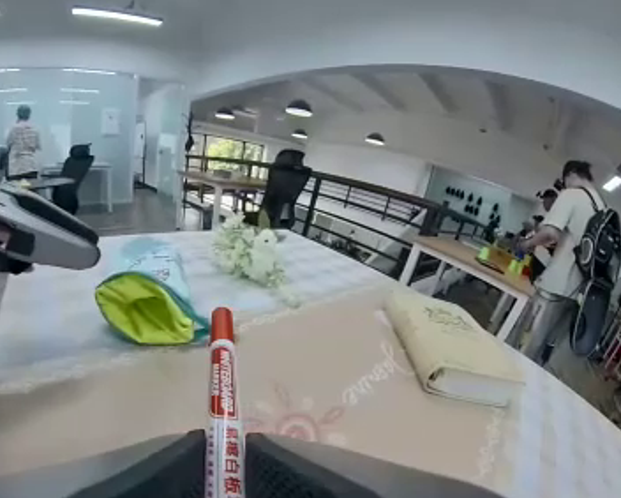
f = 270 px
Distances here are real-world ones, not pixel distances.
The segment joining the point at (x=29, y=149) and the point at (x=104, y=260) has a length of 3955 mm.
As far as I can tell, the point at (x=96, y=209) is 3480 mm from the camera.
The depth of the point at (x=106, y=80) is 3328 mm.
The camera is separated from the point at (x=23, y=452) by 78 mm.
The point at (x=29, y=149) appears at a camera distance of 2237 mm.
Between the point at (x=104, y=260) and the point at (x=231, y=408), the nearer to the camera turns out to be the point at (x=231, y=408).
The point at (x=96, y=278) has a depth from the camera of 333 mm.
